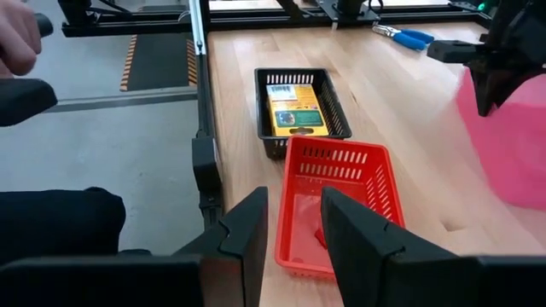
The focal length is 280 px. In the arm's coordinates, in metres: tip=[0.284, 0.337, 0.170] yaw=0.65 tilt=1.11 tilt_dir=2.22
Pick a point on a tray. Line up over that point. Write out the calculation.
Tray: at (512, 145)
Spot straight below the gripper: below the image
Gap right in the image ≈ 0.285 m
Gap up in the image ≈ 0.177 m
Image right, in the arm's axes = (cos(yaw), sin(yaw)) = (cos(0.65), sin(0.65)) = (0.796, 0.605)
Image up, in the arm's axes = (-sin(yaw), cos(yaw)) = (-0.605, 0.796)
Move = gap right × image right + gap up × image up = 0.285 × (0.796, 0.605) + 0.177 × (-0.605, 0.796) = (0.120, 0.313) m
Goal = tip + move = (0.284, 0.337) + (0.120, 0.313) = (0.404, 0.650) m
Length of the move = √(0.120² + 0.313²) = 0.335 m
Lined up before the move (within 0.02 m)? 0.335 ≥ 0.02, so no
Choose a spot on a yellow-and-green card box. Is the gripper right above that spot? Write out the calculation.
Yellow-and-green card box: at (294, 109)
Spot straight below the gripper: below the image
Gap right in the image ≈ 0.022 m
Gap up in the image ≈ 0.249 m
Image right, in the arm's axes = (cos(yaw), sin(yaw)) = (cos(0.65), sin(0.65)) = (0.796, 0.605)
Image up, in the arm's axes = (-sin(yaw), cos(yaw)) = (-0.605, 0.796)
Move = gap right × image right + gap up × image up = 0.022 × (0.796, 0.605) + 0.249 × (-0.605, 0.796) = (-0.133, 0.212) m
Goal = tip + move = (0.284, 0.337) + (-0.133, 0.212) = (0.151, 0.549) m
Length of the move = √((-0.133)² + 0.212²) = 0.250 m
Lined up (within 0.02 m)? 0.250 ≥ 0.02, so no
